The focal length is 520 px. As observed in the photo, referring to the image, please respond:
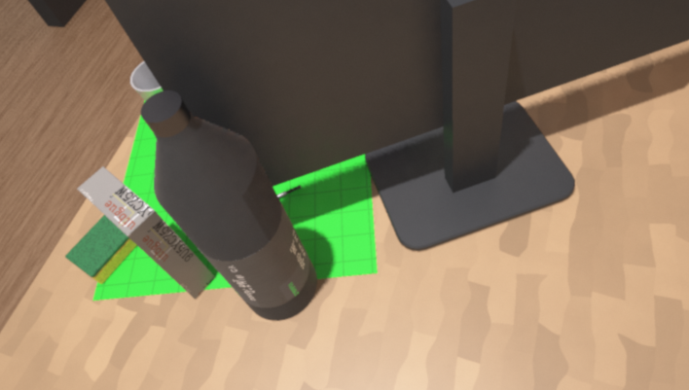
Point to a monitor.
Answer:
(402, 57)

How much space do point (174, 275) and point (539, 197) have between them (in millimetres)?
424

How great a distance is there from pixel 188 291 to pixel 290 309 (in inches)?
5.00

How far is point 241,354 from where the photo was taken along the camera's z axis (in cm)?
57.8

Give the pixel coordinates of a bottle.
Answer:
[229, 208]

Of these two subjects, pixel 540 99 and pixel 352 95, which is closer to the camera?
pixel 352 95

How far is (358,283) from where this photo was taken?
0.600m

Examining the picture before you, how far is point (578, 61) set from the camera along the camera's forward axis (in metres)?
0.548

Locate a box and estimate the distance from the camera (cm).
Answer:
(147, 230), 50.8 cm

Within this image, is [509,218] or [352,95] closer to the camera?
[352,95]

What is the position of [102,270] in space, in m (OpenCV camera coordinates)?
(-0.303, 0.095, 0.648)

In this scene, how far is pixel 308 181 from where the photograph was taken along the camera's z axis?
69.0cm

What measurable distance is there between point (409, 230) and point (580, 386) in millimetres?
233

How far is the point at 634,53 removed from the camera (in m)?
0.564

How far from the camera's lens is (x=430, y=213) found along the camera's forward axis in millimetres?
621

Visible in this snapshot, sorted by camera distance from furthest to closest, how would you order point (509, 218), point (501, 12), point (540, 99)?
point (540, 99)
point (509, 218)
point (501, 12)

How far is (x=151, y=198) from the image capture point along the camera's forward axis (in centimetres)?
72.1

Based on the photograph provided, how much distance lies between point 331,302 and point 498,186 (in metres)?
0.242

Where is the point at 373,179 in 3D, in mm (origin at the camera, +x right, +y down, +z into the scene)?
(36, -20, 664)

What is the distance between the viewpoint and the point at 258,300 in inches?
21.26

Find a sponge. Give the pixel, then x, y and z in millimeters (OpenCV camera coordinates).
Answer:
[101, 250], at (-308, 70, 654)
